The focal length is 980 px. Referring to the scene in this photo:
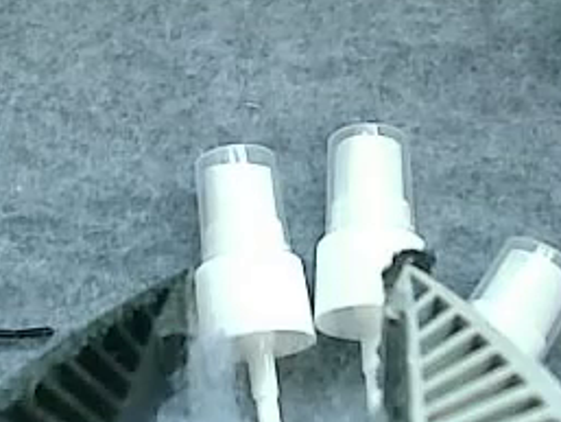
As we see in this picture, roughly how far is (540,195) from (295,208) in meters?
0.05

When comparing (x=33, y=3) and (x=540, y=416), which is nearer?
(x=540, y=416)

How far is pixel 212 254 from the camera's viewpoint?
0.20 meters

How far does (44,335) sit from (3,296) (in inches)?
0.52

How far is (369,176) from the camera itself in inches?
7.90

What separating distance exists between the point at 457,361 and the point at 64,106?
139mm

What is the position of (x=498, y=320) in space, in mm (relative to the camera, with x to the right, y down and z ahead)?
(41, 20, 190)

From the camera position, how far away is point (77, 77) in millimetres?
228

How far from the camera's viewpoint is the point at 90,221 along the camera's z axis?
0.704 feet

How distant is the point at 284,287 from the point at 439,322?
0.07m

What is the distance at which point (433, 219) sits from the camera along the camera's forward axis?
0.705 ft

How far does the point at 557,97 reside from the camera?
0.23 m

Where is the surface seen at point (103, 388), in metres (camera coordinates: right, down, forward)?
(-0.020, 0.020, 0.112)

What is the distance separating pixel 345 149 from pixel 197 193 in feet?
0.11

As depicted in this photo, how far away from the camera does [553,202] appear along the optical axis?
21.6 centimetres

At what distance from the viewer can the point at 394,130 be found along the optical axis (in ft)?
0.73

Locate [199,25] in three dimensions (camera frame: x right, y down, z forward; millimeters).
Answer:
(-19, -44, 233)

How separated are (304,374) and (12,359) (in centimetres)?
6.1

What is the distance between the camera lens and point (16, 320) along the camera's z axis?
20.6 centimetres
